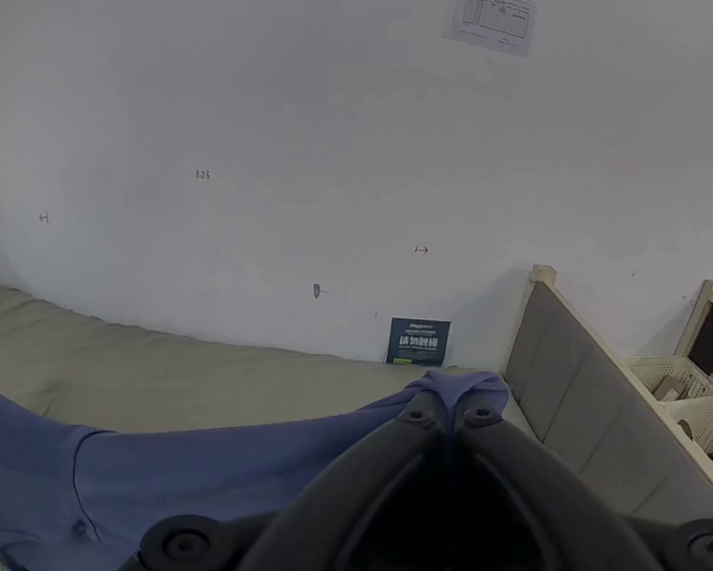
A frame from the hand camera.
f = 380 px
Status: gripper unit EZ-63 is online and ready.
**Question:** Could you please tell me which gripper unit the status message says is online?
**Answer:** EZ-63

**Question:** Estimate the camera's range to the surface at x=141, y=143. I need it in centimetres. Use a full sentence.
**Answer:** The surface at x=141, y=143 has a depth from the camera of 90.8cm.

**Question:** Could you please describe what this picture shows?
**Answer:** A dark gripper holds blue fabric over a bed with a greenish cover and a grey padded headboard, beside a white wall with a few small markings and a printed sheet on it.

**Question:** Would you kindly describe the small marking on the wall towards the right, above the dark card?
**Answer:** It is a small, hand-drawn horizontal arrow with a reddish tip pointing right.

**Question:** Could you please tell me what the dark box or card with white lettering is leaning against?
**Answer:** The white wall

**Question:** Is the paper sheet located at x=491, y=17 nearer to the point the photo was taken from than the headboard located at x=585, y=407?
**Answer:** No.

**Question:** Taking depth into account, what's the distance between the dark sign located at x=418, y=342 and the surface at x=711, y=175? I need it in centimetres. Use a full sentence.
**Answer:** Taking depth into account, the dark sign located at x=418, y=342 and the surface at x=711, y=175 are 117.3cm apart.

**Question:** Please give distance of the headboard located at x=585, y=407 from the paper sheet located at x=491, y=17. I need it in centimetres. Use a full sentence.
**Answer:** As the crow flies, the headboard located at x=585, y=407 to the paper sheet located at x=491, y=17 is 92.9cm.

